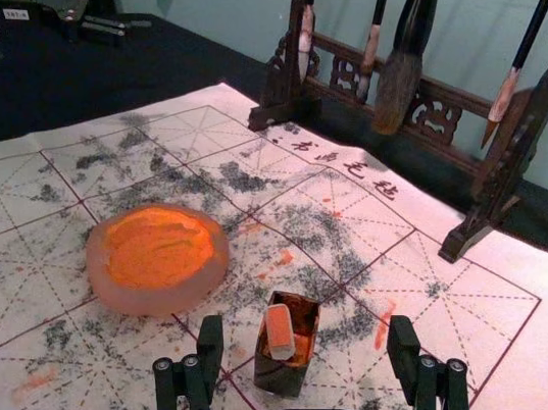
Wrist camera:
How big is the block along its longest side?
Approximately 0.025 m.
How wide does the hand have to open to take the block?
0.011 m wide.
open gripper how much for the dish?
My estimate is 0.093 m.
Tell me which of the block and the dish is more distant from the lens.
The dish is the farther one.
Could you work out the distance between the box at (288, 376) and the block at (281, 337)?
Estimated: 0.035 m.
